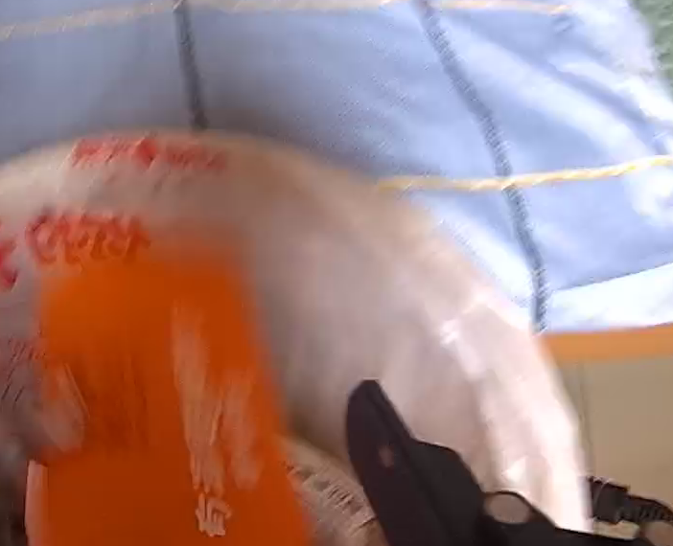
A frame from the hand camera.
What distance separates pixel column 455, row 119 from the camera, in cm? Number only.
33.7
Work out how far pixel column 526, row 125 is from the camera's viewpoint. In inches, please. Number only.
13.6
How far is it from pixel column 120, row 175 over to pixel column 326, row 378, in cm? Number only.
13.4
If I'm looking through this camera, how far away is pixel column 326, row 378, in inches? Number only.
10.9
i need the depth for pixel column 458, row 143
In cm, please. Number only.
32.9
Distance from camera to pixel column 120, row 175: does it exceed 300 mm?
no
